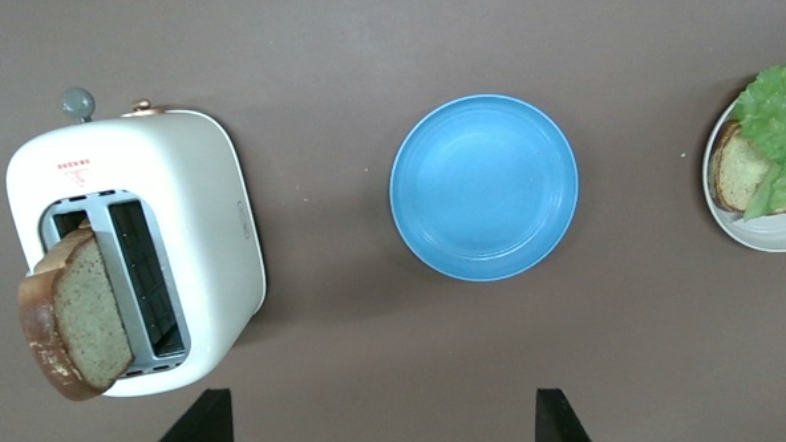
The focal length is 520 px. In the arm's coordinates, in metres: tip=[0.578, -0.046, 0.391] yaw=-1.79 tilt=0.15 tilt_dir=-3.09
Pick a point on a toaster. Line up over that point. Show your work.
Toaster: pixel (153, 175)
Going straight down, the gripper lands at: (393, 180)
Gap right in the image: about -0.177 m
Gap up in the image: about 0.033 m
Image right, in the arm's axes = (cos(yaw), sin(yaw)) = (cos(-1.79), sin(-1.79)) = (-0.217, -0.976)
Image up, in the arm's axes = (-sin(yaw), cos(yaw)) = (0.976, -0.217)
Move = gap right * image right + gap up * image up = -0.177 * (-0.217, -0.976) + 0.033 * (0.976, -0.217) = (0.071, 0.166) m
Goal = tip + move = (0.578, -0.046) + (0.071, 0.166) = (0.649, 0.120) m
Length of the move = sqrt(0.071^2 + 0.166^2) = 0.181 m
Lined up to begin with (within 0.02 m)? 0.181 >= 0.02, so no
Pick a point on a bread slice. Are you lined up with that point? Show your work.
Bread slice: pixel (71, 319)
Going straight down, the gripper lands at: (393, 180)
Gap right in the image: about -0.216 m
Gap up in the image: about -0.052 m
Image right, in the arm's axes = (cos(yaw), sin(yaw)) = (cos(-1.79), sin(-1.79)) = (-0.217, -0.976)
Image up, in the arm's axes = (-sin(yaw), cos(yaw)) = (0.976, -0.217)
Move = gap right * image right + gap up * image up = -0.216 * (-0.217, -0.976) + (-0.052) * (0.976, -0.217) = (-0.004, 0.222) m
Goal = tip + move = (0.578, -0.046) + (-0.004, 0.222) = (0.574, 0.176) m
Length of the move = sqrt((-0.004)^2 + 0.222^2) = 0.222 m
Lined up (within 0.02 m)? 0.222 >= 0.02, so no
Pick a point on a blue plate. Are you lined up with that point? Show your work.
Blue plate: pixel (483, 175)
Going straight down, the gripper lands at: (393, 180)
Gap right in the image: about 0.097 m
Gap up in the image: about -0.001 m
Image right, in the arm's axes = (cos(yaw), sin(yaw)) = (cos(-1.79), sin(-1.79)) = (-0.217, -0.976)
Image up, in the arm's axes = (-sin(yaw), cos(yaw)) = (0.976, -0.217)
Move = gap right * image right + gap up * image up = 0.097 * (-0.217, -0.976) + (-0.001) * (0.976, -0.217) = (-0.022, -0.094) m
Goal = tip + move = (0.578, -0.046) + (-0.022, -0.094) = (0.556, -0.140) m
Length of the move = sqrt((-0.022)^2 + (-0.094)^2) = 0.097 m
Lined up (within 0.02 m)? 0.097 >= 0.02, so no
